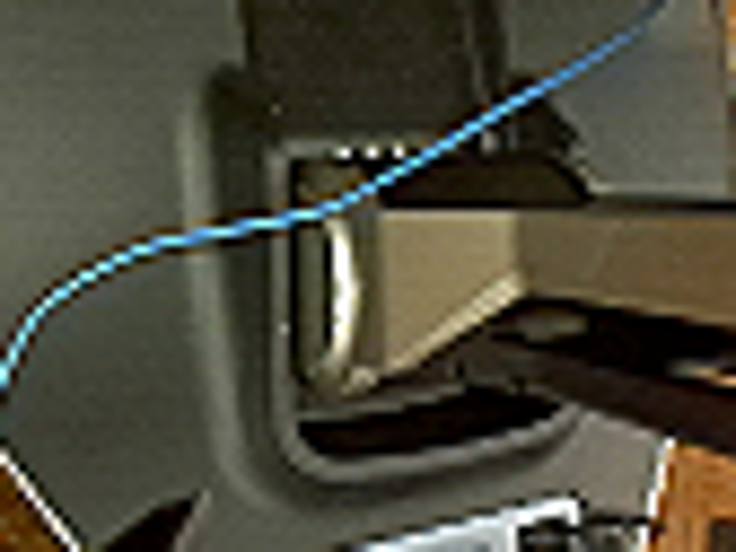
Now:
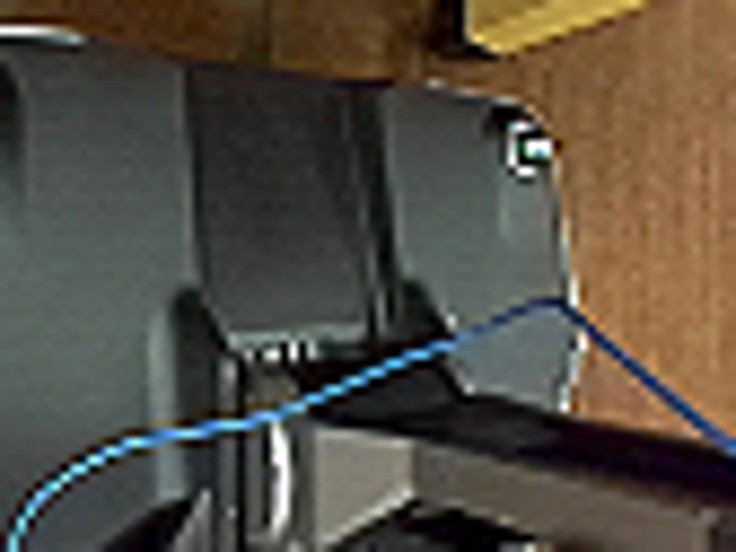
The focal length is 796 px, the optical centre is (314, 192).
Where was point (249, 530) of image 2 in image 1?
[308, 353]
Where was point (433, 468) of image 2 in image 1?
[544, 244]
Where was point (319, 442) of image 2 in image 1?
[386, 226]
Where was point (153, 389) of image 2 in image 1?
[186, 188]
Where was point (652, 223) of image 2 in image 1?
out of view
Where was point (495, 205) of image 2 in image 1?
out of view
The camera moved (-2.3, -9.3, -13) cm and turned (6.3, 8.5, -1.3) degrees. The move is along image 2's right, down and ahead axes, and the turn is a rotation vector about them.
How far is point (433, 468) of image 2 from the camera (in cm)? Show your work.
Same point in image 1: (544, 244)
Lens distortion: small
With the camera's turn undone = (544, 244) rotated by (-6.3, -8.5, 1.3) degrees = (420, 334)
Parallax in y = 334 − 468 = -134 px
Pixels from centre = 334 − 192 = 142 px
Depth = (focal length × move down − pixels from centre × move ahead) ÷ parallax = (796 × (-9.3) − 142 × (-13)) ÷ (-134) = (-7402.8 − (-1846)) ÷ (-134) = -5556.8 ÷ (-134) = 41.5 cm
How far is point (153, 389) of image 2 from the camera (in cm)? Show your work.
Same point in image 1: (186, 188)
Lens distortion: small
With the camera's turn undone = (186, 188) rotated by (-6.3, -8.5, 1.3) degrees = (59, 273)
Parallax in y = 273 − 389 = -116 px
Pixels from centre = 273 − 192 = 81 px
Depth = (focal length × move down − pixels from centre × move ahead) ÷ parallax = (796 × (-9.3) − 81 × (-13)) ÷ (-116) = (-7402.8 − (-1053)) ÷ (-116) = -6349.8 ÷ (-116) = 54.7 cm
